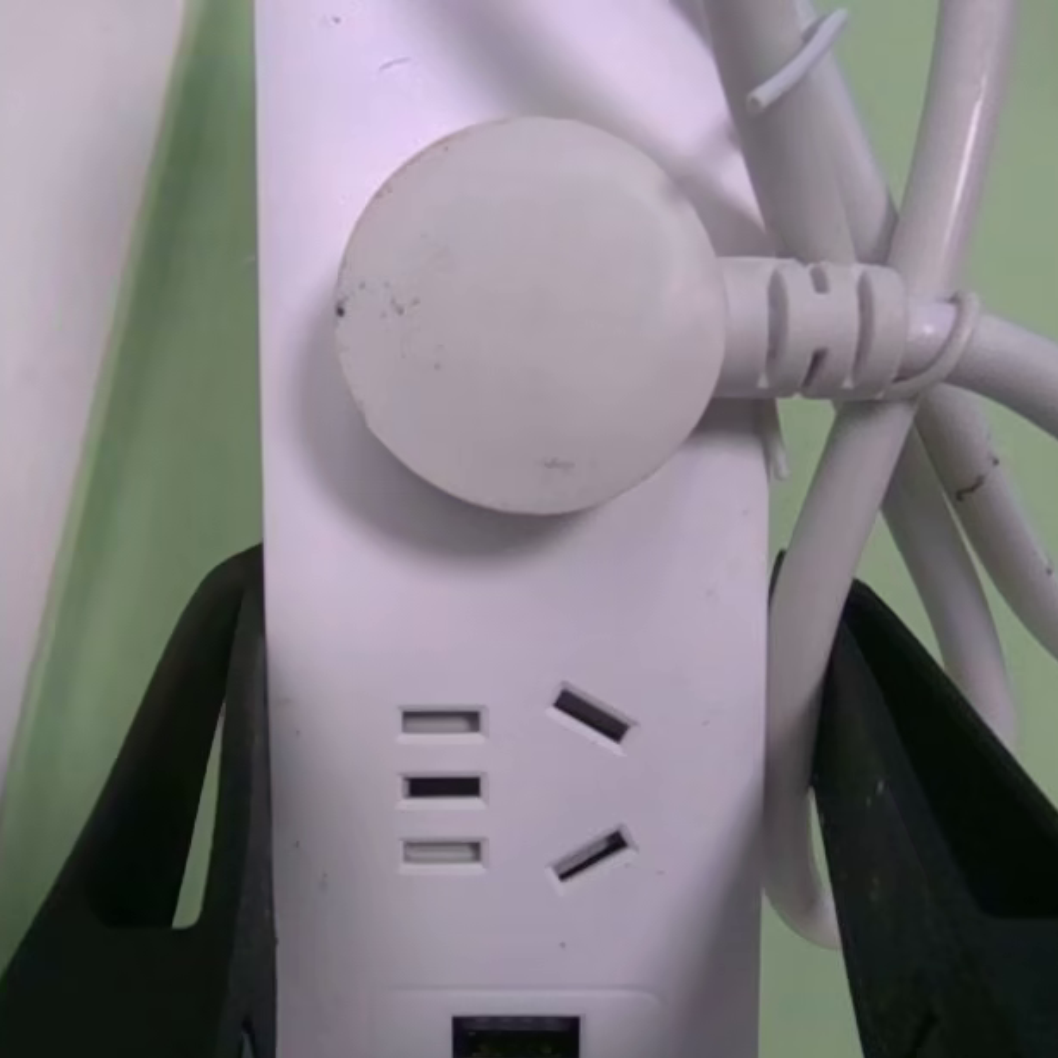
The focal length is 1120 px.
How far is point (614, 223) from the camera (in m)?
0.092
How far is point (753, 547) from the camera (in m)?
0.113
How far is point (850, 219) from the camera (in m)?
0.107
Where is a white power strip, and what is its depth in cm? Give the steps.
Pixel: (512, 652)
Edge pixels: (268, 610), (764, 600)
Span in pixels = sqrt((764 - 268)^2 + (610 - 600)^2) = 496 px
True span ≈ 5.1 cm
Depth = focal length * true span / span in pixels = 1120 * 5.1 / 496 = 11.5 cm
